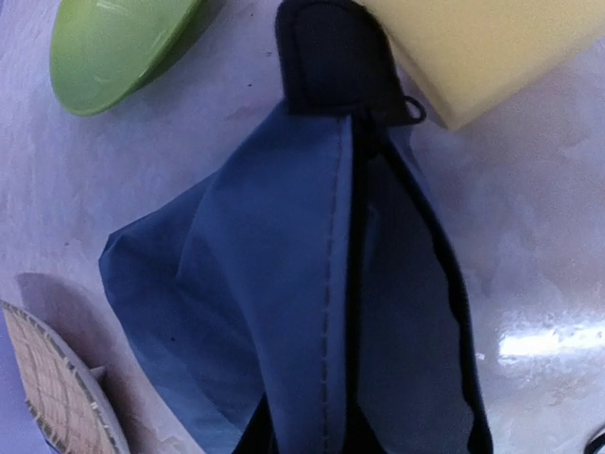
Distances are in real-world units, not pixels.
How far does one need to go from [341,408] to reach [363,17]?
0.10 m

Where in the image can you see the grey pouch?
(312, 284)

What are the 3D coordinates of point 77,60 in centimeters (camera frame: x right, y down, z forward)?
(-13.8, -10.3, 15.4)

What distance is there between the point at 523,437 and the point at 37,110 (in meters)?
0.37

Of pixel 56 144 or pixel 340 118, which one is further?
pixel 56 144

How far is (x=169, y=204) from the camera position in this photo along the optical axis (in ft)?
0.43

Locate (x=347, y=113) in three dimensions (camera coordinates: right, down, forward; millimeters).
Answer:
(11, -28, 77)

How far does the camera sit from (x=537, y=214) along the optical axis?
88 mm

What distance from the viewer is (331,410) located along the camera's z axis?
0.07 m

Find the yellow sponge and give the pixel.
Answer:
(482, 47)

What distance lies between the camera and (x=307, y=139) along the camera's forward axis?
8.1cm

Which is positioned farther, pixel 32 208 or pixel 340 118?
pixel 32 208

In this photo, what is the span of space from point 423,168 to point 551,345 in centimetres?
7.7

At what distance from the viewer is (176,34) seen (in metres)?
0.11

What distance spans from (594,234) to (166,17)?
19.5 centimetres

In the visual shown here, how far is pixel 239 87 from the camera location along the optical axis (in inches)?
4.85

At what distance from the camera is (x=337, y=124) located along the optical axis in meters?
0.08

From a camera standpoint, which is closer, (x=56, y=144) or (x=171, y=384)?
(x=171, y=384)

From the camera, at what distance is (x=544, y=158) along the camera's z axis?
8.5 centimetres
